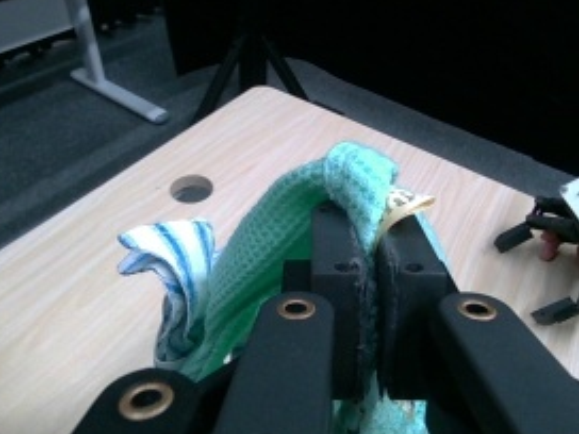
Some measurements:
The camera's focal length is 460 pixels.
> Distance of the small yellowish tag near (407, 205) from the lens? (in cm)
9.5 centimetres
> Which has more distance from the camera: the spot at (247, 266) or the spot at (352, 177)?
the spot at (247, 266)
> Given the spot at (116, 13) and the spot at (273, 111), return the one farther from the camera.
the spot at (116, 13)
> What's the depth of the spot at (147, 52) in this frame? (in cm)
215.0 centimetres
